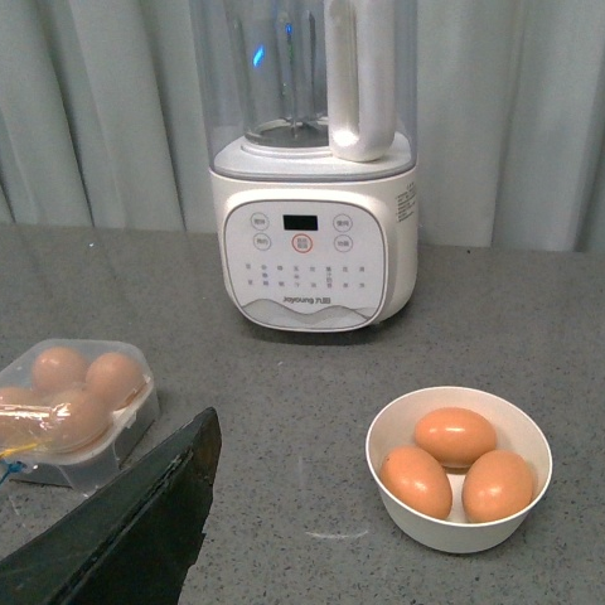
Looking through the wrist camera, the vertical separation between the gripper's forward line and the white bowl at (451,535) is 18.9cm down.
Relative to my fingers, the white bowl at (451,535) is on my right.
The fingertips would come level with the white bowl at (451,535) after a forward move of 11.0cm.
